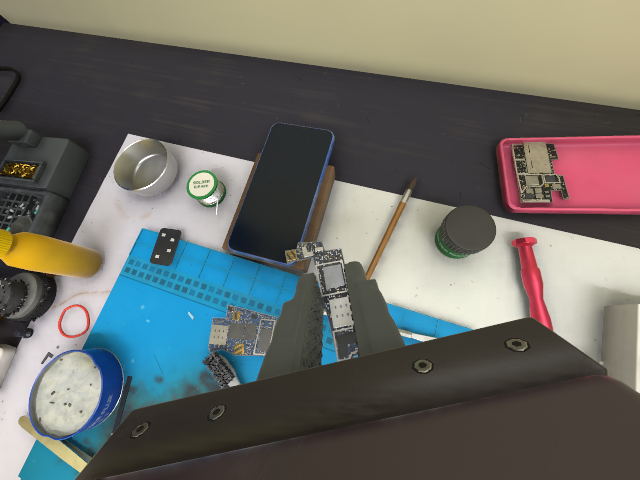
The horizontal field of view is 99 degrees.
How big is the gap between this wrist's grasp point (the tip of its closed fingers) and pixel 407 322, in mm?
100

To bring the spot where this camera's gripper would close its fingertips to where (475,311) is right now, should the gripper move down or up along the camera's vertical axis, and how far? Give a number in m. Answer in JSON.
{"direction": "down", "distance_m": 0.033}

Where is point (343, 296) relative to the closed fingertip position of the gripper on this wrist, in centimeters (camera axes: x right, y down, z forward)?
(0.7, 0.9, 0.1)

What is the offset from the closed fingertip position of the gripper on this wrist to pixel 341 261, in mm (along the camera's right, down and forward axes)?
(6, -14, 9)

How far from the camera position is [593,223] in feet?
0.82

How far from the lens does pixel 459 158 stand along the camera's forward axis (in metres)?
0.28

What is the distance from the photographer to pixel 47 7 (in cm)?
40.8

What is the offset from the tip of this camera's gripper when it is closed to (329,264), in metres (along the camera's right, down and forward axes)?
(-0.002, -0.012, 0.012)

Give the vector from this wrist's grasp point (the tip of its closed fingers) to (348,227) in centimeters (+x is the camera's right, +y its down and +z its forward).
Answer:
(2.0, -4.2, 9.4)

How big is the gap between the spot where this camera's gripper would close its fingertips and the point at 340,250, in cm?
2.7

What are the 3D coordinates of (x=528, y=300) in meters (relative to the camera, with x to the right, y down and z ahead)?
(0.182, 0.053, 0.237)

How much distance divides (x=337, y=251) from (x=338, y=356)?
70 millimetres

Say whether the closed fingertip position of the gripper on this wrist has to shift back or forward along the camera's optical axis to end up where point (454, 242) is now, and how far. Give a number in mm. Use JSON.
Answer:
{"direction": "forward", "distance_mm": 37}

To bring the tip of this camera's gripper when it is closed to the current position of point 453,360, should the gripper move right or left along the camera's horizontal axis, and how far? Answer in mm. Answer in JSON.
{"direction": "right", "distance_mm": 21}

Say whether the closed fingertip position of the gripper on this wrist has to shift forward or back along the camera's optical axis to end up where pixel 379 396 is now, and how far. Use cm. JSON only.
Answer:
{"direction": "back", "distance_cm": 12.6}

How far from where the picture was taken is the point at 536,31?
0.815ft

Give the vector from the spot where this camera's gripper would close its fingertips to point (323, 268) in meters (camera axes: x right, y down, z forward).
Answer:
(-0.007, -0.009, 0.010)

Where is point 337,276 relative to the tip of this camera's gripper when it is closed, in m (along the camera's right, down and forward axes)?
(0.003, -0.004, 0.007)

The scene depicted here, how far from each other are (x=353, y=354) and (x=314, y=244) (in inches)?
3.12

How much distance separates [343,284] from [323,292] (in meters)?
0.01
